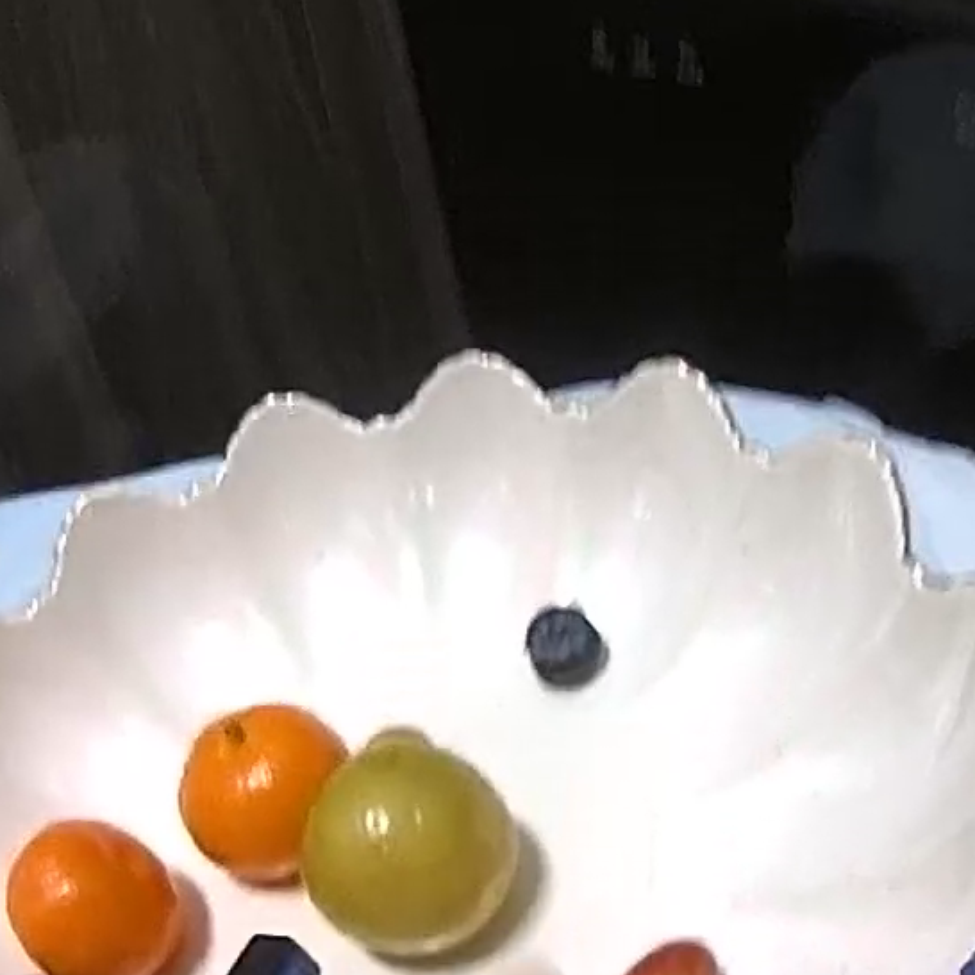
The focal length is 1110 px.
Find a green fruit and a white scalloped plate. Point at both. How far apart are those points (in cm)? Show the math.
Green fruit: pixel (411, 850), depth ≈ 22.2 cm
White scalloped plate: pixel (768, 708), depth ≈ 26.6 cm
Gap in the image plane ≈ 8.3 cm
Depth gap = 26.6 - 22.2 = 4.4 cm
Straight-line distance = √(gap in the image plane² + depth gap²) = √(8.3² + 4.4²) = 9.4 cm
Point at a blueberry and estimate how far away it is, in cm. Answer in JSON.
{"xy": [566, 645], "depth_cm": 29.3}
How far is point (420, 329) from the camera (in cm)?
69.6
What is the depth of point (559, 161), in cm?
50.4
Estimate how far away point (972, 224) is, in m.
0.350
